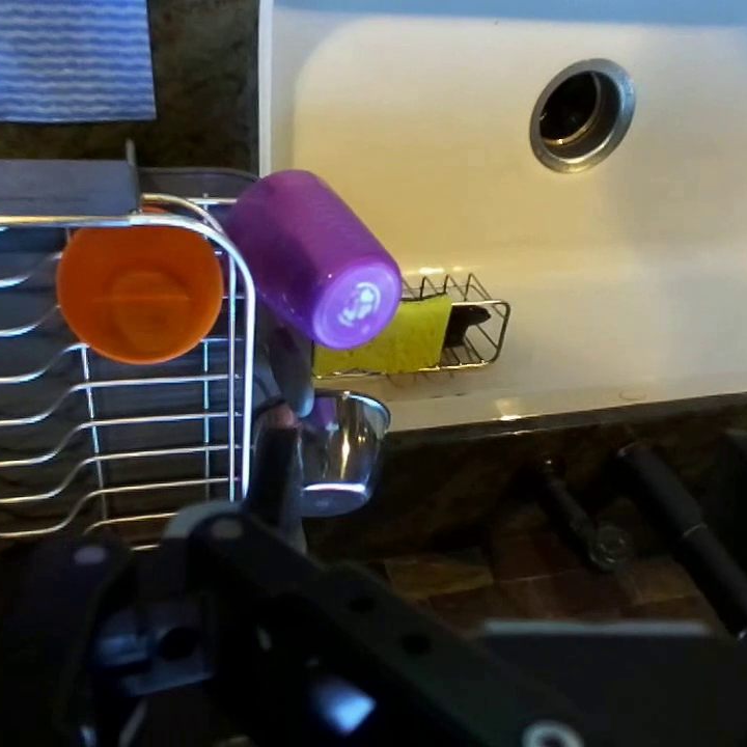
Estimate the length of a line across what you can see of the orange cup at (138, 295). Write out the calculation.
Real span ≈ 7.8 cm
Opposite edges: (56, 295), (223, 295)
Span in pixels = 223 - 56 = 167 px
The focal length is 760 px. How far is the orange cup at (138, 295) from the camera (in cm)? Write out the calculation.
Depth = focal length · real span / span in pixels = 760 · 7.8 / 167 = 35.5 cm
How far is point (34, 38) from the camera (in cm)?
39.5
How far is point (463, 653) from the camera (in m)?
0.082
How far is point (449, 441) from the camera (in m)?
0.659
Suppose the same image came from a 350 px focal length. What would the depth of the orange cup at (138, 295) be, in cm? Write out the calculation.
Depth = focal length · real span / span in pixels = 350 · 7.8 / 167 = 16.3 cm
